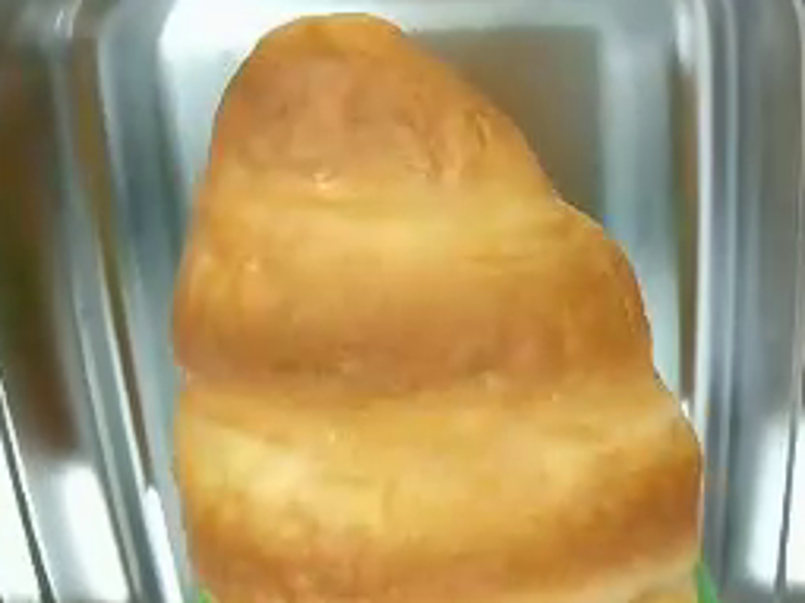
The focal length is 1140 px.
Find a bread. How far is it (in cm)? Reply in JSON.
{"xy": [440, 446], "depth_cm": 9.7}
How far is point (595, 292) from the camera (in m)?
0.103
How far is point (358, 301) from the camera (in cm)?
9.8
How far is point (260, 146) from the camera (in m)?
0.104
